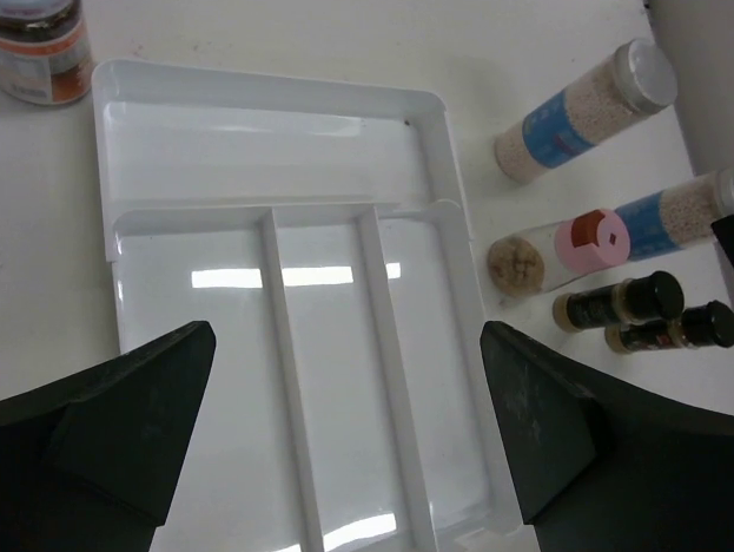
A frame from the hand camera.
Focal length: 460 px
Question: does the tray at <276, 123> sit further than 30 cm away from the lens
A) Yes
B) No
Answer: A) Yes

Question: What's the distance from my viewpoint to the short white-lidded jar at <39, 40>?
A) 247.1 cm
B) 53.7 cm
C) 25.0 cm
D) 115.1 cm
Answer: C) 25.0 cm

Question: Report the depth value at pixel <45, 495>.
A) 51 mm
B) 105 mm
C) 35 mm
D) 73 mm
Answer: D) 73 mm

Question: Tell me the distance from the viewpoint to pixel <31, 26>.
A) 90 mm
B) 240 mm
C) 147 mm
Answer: B) 240 mm

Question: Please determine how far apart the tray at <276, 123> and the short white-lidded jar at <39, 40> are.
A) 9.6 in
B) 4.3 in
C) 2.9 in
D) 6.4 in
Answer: D) 6.4 in

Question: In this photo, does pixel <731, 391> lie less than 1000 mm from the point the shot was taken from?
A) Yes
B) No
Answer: A) Yes

